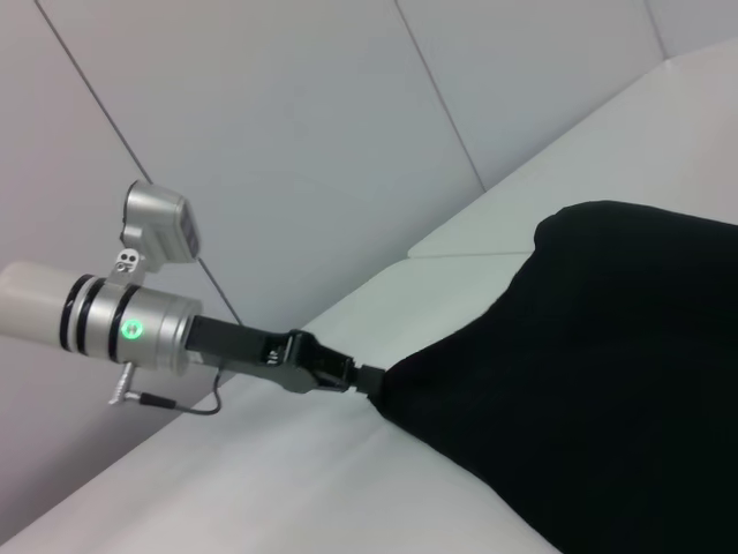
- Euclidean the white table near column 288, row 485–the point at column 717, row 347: 30 cm
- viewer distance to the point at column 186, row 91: 81 cm
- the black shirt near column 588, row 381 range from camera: 43 cm
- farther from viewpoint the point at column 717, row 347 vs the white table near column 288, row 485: the white table near column 288, row 485
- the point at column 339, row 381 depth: 53 cm
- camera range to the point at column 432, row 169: 96 cm
